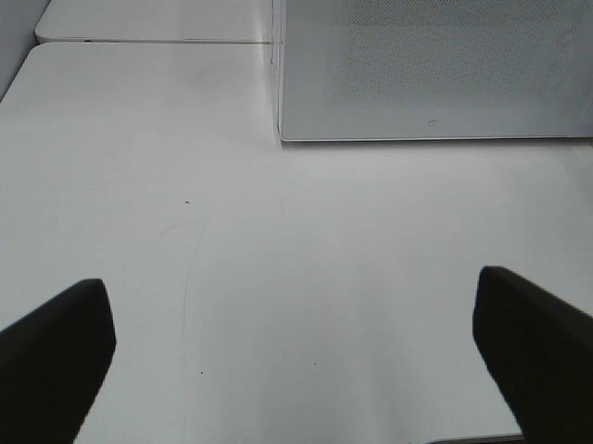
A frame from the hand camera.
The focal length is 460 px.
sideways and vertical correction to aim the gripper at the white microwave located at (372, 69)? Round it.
Right by 9 cm, then up by 3 cm
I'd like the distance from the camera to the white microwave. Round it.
~47 cm
